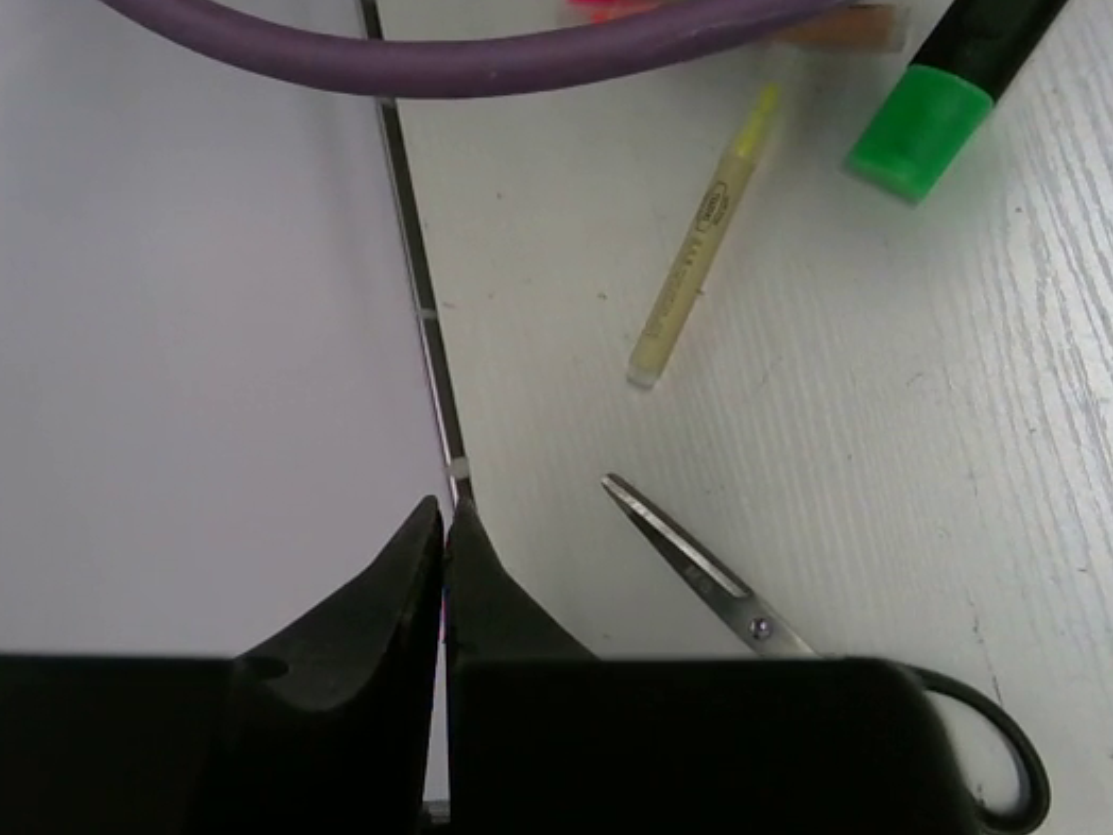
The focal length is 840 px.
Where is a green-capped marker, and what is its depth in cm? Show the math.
Location: (959, 75)
Opposite edges: (948, 9), (1025, 62)
Span in pixels = √((1025 − 948)² + (62 − 9)²) = 93 px
True span ≈ 2.7 cm
Distance = focal length × true span ÷ span in pixels = 840 × 2.7 ÷ 93 = 24.4 cm
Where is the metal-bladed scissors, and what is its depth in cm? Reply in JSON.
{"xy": [714, 581], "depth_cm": 27.5}
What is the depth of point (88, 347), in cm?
43.2
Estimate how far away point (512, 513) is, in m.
0.313
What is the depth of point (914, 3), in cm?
25.8
